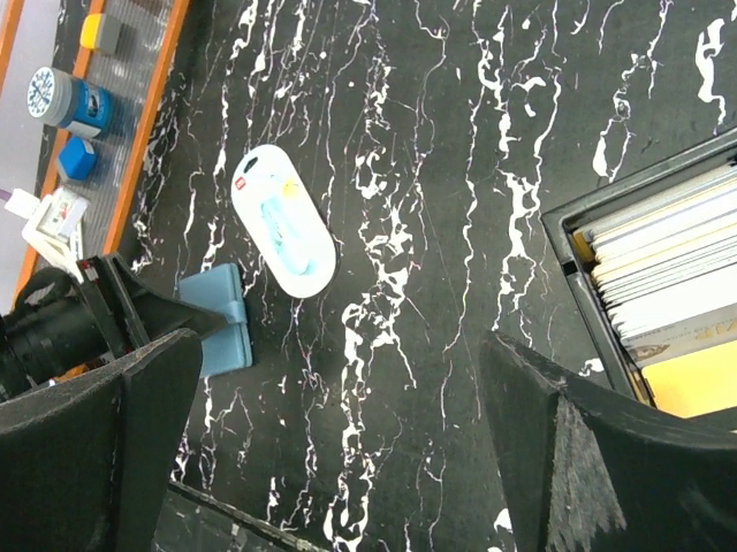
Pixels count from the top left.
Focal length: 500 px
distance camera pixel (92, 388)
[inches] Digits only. 3.7
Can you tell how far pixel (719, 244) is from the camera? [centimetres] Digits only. 26.3
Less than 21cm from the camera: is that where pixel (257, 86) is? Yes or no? No.
